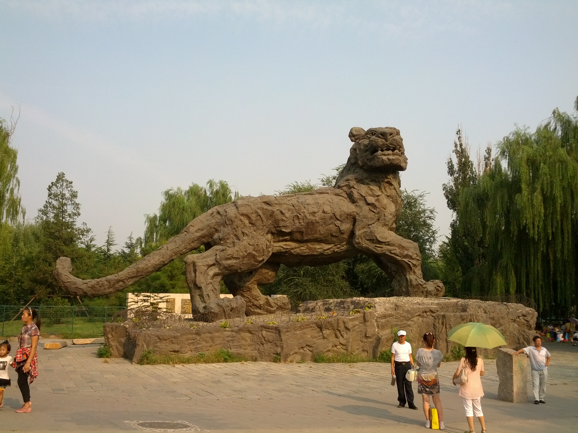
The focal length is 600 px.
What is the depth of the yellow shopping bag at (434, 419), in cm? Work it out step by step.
Edges: (433, 407), (434, 429)
Actual span ≈ 22.9 cm
Apparent span = √((434 - 433)² + (429 - 407)²) = 22 px
Distance from the camera = focal length × actual span / apparent span = 600 × 22.9 / 22 = 624.5 cm
